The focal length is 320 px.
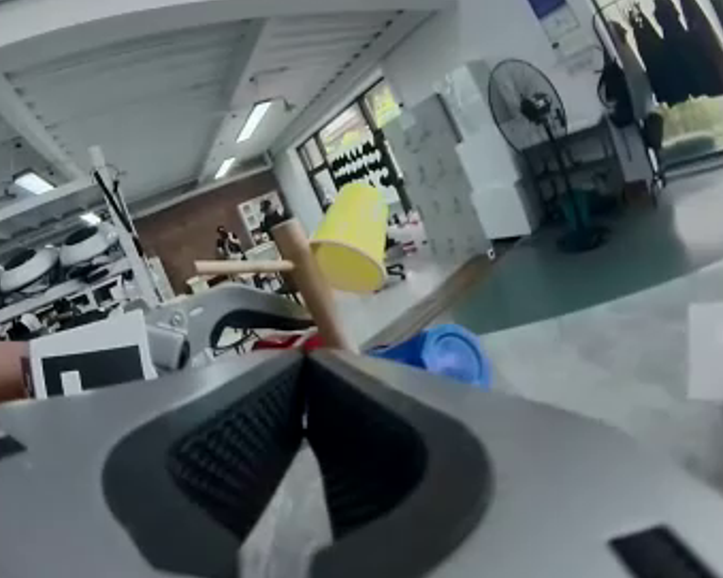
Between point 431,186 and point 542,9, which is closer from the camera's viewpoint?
point 542,9

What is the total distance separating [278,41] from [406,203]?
9.807 ft

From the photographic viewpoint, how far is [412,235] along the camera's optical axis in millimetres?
4493

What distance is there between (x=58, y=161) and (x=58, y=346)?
140.20 inches

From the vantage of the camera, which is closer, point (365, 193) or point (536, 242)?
point (365, 193)

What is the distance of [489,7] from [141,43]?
305.4 cm

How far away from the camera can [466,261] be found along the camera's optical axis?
3.395 m

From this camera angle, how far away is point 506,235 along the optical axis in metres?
2.977

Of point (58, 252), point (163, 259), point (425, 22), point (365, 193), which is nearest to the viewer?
point (365, 193)

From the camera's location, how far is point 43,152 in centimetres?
182.8

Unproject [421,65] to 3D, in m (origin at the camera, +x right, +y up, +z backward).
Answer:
(0.758, 2.455, -3.019)

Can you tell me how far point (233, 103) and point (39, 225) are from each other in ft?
7.754

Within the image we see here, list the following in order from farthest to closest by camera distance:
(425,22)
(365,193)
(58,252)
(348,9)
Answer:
(425,22)
(348,9)
(58,252)
(365,193)

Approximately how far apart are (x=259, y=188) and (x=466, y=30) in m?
3.826

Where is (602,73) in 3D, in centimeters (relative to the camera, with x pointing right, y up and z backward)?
(200.5, 152.5, -188.9)

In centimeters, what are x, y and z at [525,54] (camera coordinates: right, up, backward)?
(156.8, 196.3, -223.5)

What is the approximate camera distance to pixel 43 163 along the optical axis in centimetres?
216.4

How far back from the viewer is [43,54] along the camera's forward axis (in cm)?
85.7

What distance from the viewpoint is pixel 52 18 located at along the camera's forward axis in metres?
0.732

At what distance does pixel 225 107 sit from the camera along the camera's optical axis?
2.971 metres

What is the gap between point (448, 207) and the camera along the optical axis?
337.6 cm

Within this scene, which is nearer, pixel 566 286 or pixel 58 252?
pixel 58 252

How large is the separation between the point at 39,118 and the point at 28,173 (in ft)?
1.702
